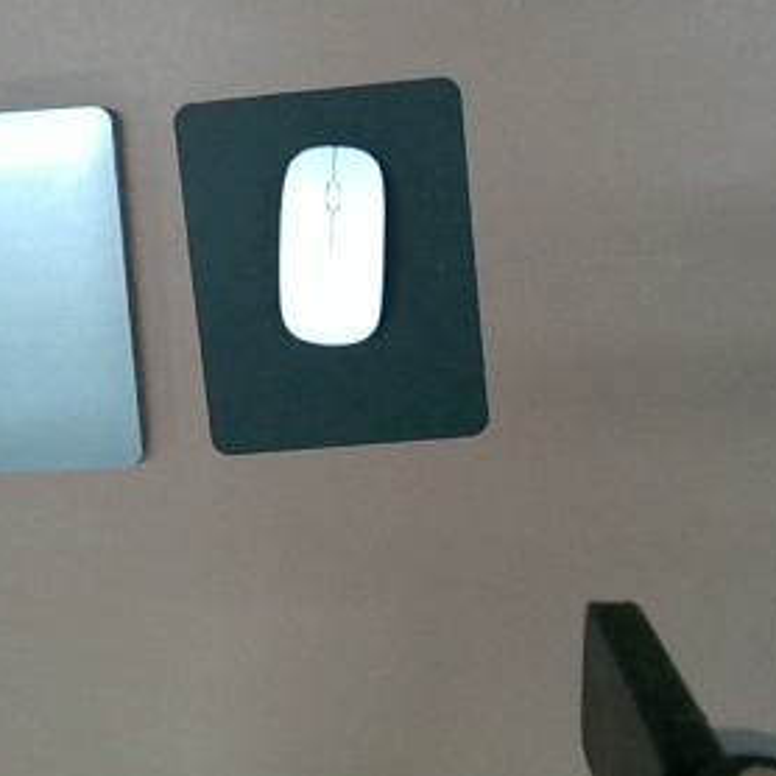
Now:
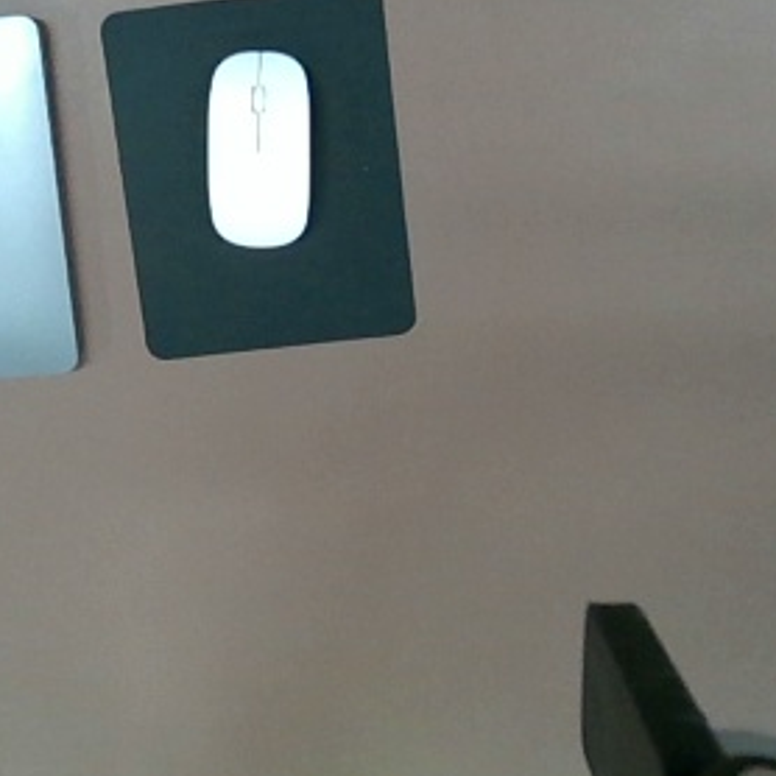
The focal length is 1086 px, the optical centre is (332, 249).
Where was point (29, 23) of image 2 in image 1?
[102, 114]
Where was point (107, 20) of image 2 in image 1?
[180, 112]
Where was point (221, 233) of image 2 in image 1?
[291, 329]
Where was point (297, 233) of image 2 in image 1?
[368, 331]
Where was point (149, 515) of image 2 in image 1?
[209, 613]
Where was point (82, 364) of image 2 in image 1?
[145, 457]
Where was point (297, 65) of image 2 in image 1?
[372, 161]
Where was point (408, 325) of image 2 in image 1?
[481, 426]
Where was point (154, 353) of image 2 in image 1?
[219, 448]
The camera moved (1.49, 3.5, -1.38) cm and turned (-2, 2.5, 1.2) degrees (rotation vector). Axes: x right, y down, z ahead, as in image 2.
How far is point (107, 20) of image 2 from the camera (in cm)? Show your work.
Match in image 1: (180, 112)
Lens distortion: small
Corrected for the turn = (180, 112) rotated by (2, -2.5, -1.2) degrees = (127, 76)
Shift in y = 76 - 20 = 56 px
Pixels from centre = 76 - 249 = -173 px
Depth = (focal length × move down - pixels from centre × move ahead) / shift = (1086 × 3.5 - (-173) × (-1.38)) / 56 = (3801 - 238.74) / 56 = 3562.26 / 56 = 63.6 cm
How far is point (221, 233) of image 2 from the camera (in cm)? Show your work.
Match in image 1: (291, 329)
Lens distortion: small
Corrected for the turn = (291, 329) rotated by (2, -2.5, -1.2) degrees = (245, 292)
Shift in y = 292 - 233 = 59 px
Pixels from centre = 292 - 249 = 43 px
Depth = (focal length × move down - pixels from centre × move ahead) / shift = (1086 × 3.5 - 43 × (-1.38)) / 59 = (3801 - (-59.34)) / 59 = 3860.34 / 59 = 65.4 cm
